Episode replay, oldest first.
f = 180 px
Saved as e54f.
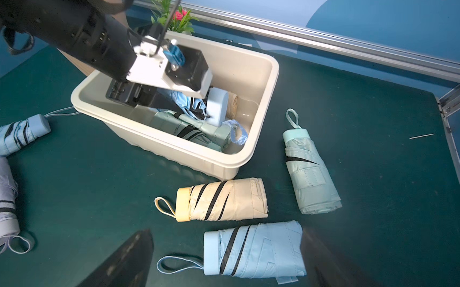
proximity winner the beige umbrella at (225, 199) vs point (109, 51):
point (109, 51)
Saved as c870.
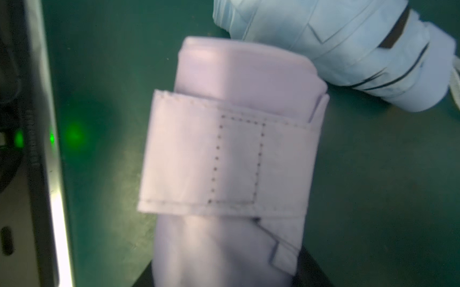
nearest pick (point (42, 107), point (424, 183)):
point (42, 107)
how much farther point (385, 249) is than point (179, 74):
0.077 m
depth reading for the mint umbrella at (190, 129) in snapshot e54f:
0.357 m
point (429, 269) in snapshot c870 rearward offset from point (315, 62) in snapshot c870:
0.042 m
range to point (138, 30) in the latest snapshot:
0.116 m
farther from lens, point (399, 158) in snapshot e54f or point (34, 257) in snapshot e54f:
point (399, 158) in snapshot e54f
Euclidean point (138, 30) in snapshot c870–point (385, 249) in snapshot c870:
0.229 m
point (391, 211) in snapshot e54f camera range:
0.351 m
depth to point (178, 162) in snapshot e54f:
0.379 m
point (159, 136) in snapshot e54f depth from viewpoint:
0.254 m
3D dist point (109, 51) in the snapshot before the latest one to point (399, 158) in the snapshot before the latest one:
0.566 m
